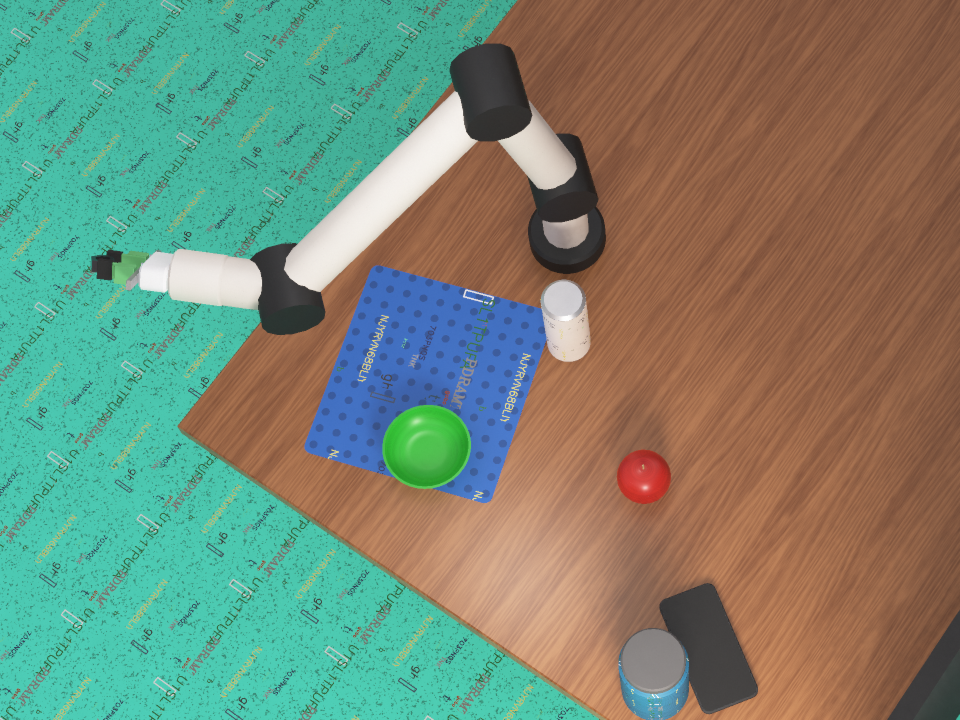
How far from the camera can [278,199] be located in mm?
3531

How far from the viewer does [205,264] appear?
2447 millimetres

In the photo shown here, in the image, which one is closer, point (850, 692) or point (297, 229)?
point (850, 692)

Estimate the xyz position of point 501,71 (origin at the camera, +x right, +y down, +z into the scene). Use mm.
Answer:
(23, -307, 2318)

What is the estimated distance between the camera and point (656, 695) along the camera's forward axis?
2.373m

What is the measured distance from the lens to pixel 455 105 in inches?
91.93

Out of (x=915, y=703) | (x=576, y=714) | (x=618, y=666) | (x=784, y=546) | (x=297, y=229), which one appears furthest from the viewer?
(x=297, y=229)

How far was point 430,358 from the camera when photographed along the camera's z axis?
2.677 m

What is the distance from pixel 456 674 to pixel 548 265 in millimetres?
782

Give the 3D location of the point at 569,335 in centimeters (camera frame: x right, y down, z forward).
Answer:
(10.6, -2.9, 257.9)

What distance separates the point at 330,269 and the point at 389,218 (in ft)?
0.296

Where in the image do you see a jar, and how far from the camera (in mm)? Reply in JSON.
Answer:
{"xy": [654, 674], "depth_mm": 2364}

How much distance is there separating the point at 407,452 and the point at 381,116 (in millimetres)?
1076

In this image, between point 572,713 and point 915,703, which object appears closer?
point 915,703

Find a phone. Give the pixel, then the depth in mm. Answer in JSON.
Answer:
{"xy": [709, 648], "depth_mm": 2499}

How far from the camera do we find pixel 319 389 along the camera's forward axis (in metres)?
2.675

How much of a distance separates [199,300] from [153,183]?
1.147 meters

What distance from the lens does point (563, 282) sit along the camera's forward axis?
2.553 m

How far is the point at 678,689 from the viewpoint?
7.811 ft
